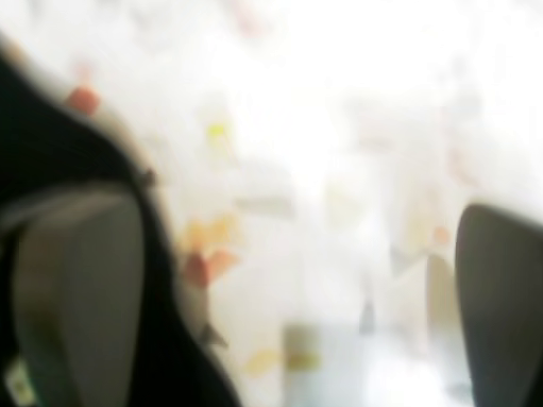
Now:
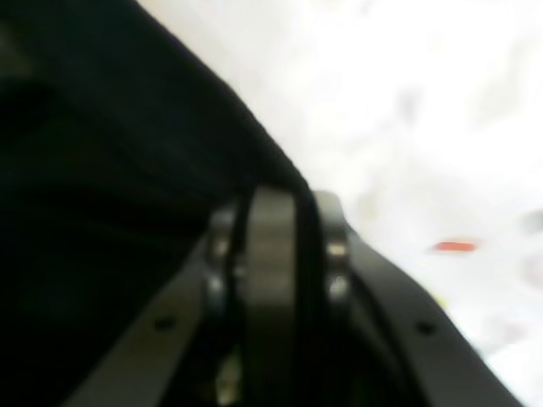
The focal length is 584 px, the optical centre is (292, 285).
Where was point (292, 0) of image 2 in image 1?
out of view
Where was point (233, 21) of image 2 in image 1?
out of view
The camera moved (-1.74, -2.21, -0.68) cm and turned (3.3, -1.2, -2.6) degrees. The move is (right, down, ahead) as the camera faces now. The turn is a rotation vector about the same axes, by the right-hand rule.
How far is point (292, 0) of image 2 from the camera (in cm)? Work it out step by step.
In image 1: out of view, so can't triangulate
Depth by eye ≈ 16.1 cm
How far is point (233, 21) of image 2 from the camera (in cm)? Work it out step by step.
In image 1: out of view, so can't triangulate
Depth by eye ≈ 16.4 cm
